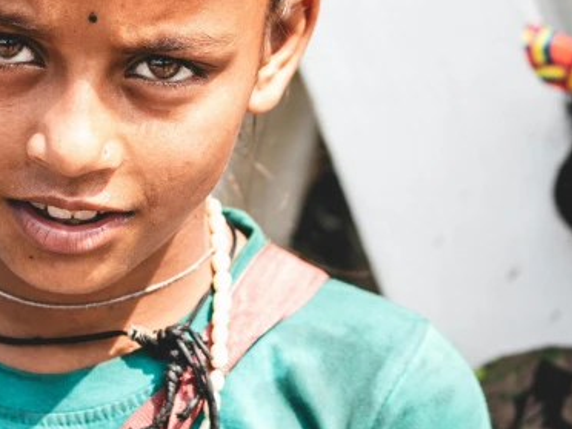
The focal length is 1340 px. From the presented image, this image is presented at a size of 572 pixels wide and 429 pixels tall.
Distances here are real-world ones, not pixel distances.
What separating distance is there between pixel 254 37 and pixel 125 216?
8.9 inches

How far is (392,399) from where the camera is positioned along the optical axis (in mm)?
1490

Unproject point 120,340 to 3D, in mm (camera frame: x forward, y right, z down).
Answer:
(1529, -188, 144)

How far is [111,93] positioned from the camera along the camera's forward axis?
1.30 metres

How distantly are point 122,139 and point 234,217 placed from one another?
37cm

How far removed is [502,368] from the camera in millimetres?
2402

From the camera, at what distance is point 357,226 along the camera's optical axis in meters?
2.51

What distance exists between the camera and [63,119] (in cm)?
127

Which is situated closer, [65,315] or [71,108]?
[71,108]

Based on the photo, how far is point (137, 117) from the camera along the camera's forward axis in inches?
51.8

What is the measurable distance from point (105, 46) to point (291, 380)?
17.9 inches

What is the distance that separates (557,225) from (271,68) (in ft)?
3.87

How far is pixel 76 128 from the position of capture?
1.26 m

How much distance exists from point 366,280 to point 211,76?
1271mm

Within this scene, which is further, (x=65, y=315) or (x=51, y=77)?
(x=65, y=315)

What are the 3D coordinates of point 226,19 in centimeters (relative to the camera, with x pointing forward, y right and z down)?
(132, -6, -19)

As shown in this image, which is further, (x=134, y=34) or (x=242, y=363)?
(x=242, y=363)

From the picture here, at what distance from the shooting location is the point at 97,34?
126 centimetres

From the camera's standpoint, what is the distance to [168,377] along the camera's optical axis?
4.82ft

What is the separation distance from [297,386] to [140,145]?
1.15 feet

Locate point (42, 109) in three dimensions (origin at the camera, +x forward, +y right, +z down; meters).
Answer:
(1.29, -0.24, -0.10)
